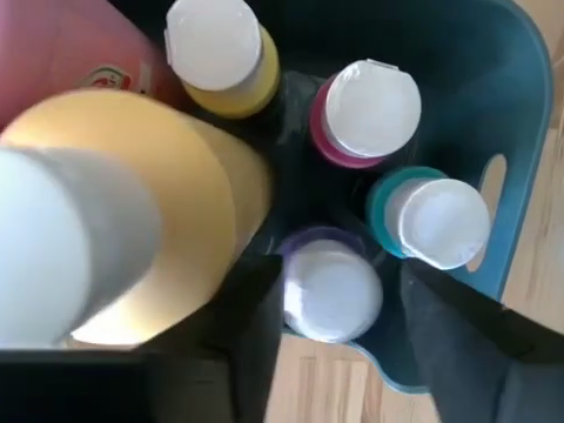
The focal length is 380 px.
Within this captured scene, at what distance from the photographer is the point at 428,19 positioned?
0.137 m

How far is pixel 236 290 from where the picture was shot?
82 millimetres

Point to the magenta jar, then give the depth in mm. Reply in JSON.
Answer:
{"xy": [369, 108], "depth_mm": 105}

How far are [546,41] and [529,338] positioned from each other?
202 millimetres

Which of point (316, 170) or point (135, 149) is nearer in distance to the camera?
point (135, 149)

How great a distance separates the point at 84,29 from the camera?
0.097 metres

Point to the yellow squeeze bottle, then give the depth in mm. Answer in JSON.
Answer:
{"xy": [108, 201], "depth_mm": 52}

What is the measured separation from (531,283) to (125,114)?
9.06 inches

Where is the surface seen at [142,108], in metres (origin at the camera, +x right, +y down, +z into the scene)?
(-0.026, -0.019, 0.073)

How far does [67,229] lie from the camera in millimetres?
46

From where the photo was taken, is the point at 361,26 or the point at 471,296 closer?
the point at 471,296

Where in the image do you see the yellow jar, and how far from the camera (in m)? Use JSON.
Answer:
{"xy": [214, 47], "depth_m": 0.105}

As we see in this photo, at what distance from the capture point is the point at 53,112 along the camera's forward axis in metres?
0.071

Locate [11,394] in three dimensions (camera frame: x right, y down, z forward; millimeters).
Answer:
(-25, 17, 36)

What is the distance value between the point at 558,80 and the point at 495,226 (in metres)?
0.121

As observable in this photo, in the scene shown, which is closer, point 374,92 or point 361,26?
point 374,92

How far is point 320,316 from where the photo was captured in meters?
0.110

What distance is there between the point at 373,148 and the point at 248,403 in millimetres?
73

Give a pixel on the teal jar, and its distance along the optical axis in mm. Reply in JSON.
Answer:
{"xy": [437, 223], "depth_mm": 108}

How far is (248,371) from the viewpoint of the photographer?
6.7cm

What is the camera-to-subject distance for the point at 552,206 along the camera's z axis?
204 millimetres

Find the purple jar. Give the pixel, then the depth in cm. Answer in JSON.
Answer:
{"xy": [331, 288], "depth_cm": 10.8}

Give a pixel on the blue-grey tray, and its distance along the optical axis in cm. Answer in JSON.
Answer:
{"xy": [525, 129], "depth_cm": 12.8}
